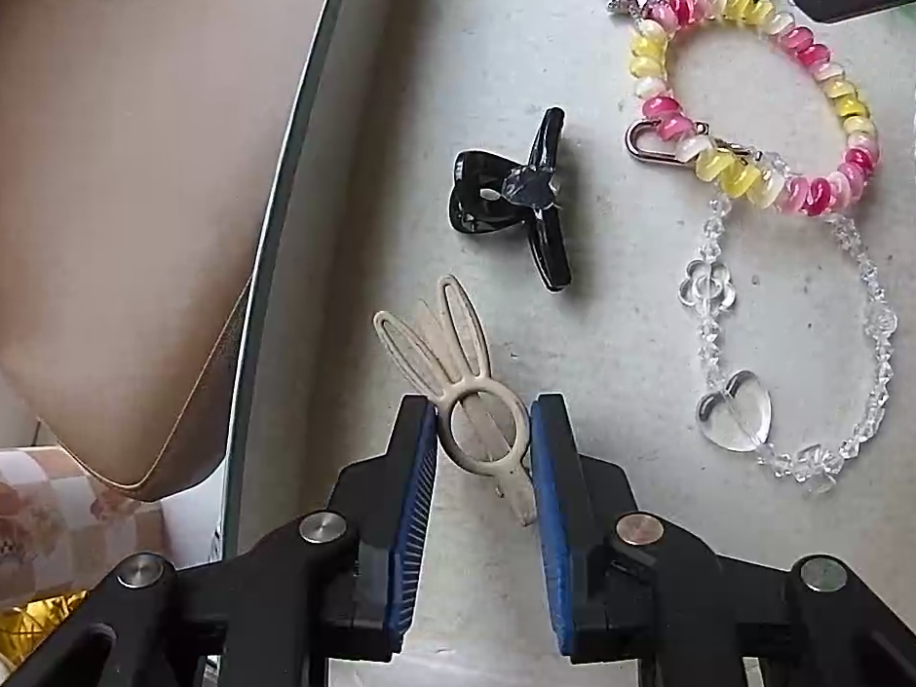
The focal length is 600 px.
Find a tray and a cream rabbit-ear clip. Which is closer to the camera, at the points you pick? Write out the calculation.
Tray: pixel (465, 18), depth ≈ 16.6 cm
Cream rabbit-ear clip: pixel (442, 357), depth ≈ 13.3 cm
Comparison: 13.3 < 16.6
Closer: cream rabbit-ear clip
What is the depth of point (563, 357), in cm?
14.4
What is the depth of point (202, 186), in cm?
30.5
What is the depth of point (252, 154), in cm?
30.4
